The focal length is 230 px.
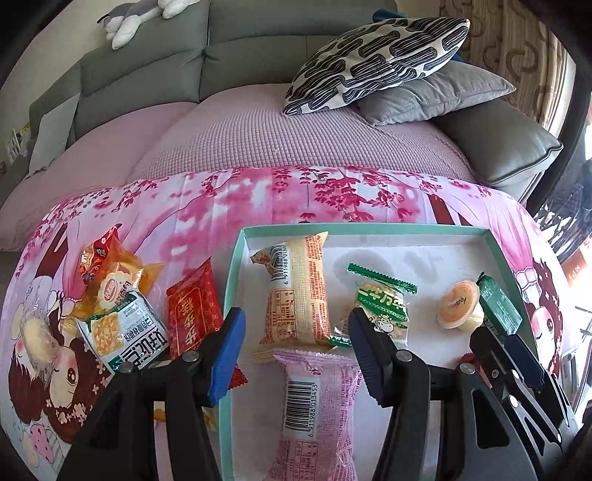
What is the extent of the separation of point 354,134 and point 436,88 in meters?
0.23

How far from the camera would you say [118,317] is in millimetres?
123

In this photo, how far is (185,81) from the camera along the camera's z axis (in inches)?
23.49

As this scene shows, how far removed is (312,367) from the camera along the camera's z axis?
0.425 feet

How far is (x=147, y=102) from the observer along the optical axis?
1.968ft

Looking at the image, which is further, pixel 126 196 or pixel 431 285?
pixel 126 196

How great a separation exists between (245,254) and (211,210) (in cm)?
8.5

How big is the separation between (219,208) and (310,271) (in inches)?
5.88

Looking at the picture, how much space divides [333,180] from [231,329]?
23.2cm

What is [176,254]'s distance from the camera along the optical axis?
0.21 meters

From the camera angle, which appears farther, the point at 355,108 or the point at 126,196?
the point at 355,108

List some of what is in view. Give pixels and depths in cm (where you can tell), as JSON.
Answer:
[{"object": "cracker pack", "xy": [122, 333], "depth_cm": 12.2}, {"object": "pink pack", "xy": [318, 407], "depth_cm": 10.7}, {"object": "green cow pack", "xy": [381, 311], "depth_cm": 15.3}, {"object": "dark green pack", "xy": [498, 307]}, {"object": "yellow pack", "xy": [296, 292], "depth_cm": 14.5}, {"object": "orange pack", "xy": [111, 266], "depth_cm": 15.1}]

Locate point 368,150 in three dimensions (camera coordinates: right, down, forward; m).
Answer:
(0.118, -0.169, 0.325)

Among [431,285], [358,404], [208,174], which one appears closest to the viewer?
[358,404]

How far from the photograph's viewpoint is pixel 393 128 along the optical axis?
36.3cm

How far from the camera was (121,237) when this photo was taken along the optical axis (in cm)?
22.8

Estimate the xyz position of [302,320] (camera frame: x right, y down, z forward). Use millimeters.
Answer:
(5, 41, 139)

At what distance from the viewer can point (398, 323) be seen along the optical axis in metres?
0.15
